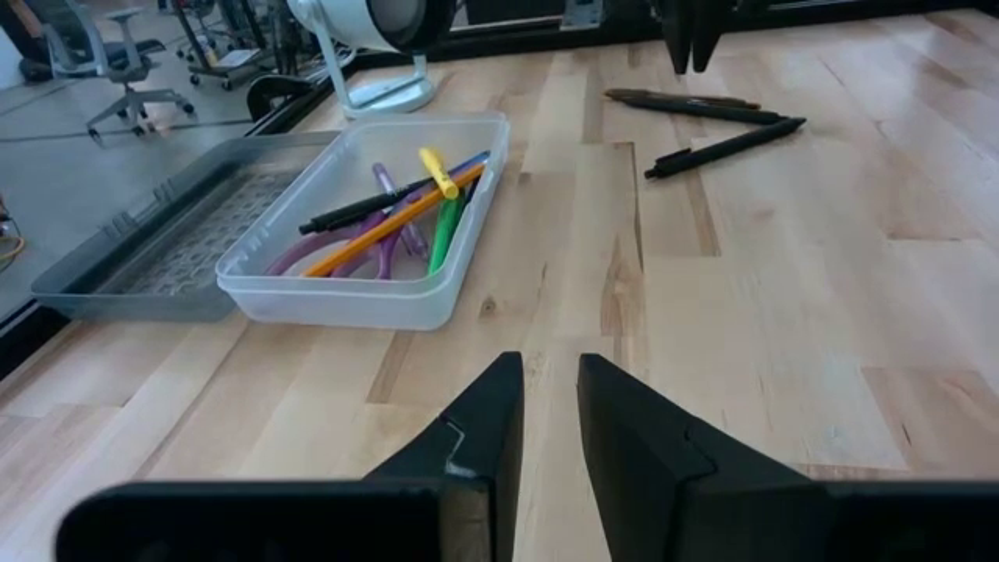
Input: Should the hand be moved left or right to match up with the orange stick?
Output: Left
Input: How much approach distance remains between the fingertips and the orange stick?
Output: 7.4 inches
